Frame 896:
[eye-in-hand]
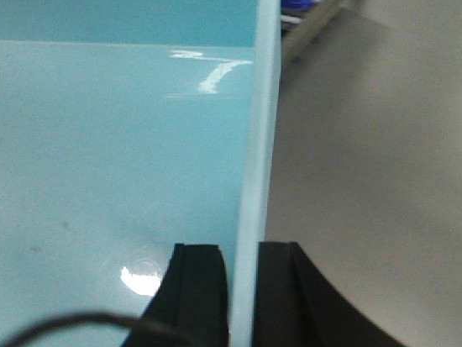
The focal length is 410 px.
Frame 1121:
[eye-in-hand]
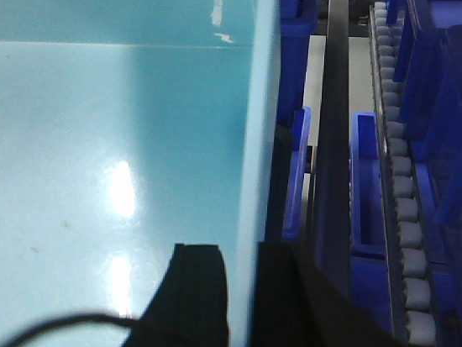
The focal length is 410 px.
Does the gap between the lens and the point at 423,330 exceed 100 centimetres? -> No.
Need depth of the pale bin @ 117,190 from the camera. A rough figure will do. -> 23 centimetres.
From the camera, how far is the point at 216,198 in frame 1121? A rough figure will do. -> 23 centimetres.
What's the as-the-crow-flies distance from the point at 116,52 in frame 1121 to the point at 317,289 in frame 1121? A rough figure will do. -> 19 centimetres.
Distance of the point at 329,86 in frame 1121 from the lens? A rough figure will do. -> 60 centimetres.
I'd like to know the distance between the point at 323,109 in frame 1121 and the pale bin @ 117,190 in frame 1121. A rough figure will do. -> 39 centimetres.
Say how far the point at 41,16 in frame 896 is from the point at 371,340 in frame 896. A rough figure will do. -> 21 centimetres.
